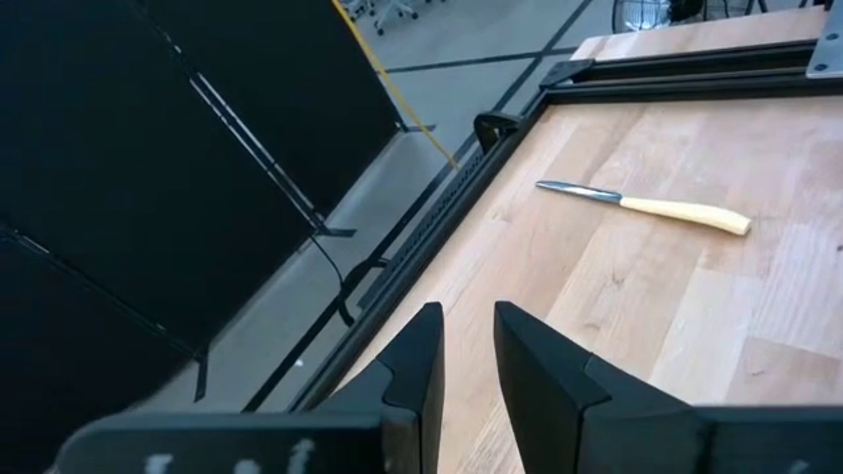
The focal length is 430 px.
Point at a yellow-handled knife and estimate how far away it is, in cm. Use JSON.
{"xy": [713, 216], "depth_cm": 36.0}
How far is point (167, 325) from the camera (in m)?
1.975
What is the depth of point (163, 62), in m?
1.687
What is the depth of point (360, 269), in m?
1.513
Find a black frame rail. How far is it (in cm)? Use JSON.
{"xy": [754, 71], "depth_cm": 45.3}
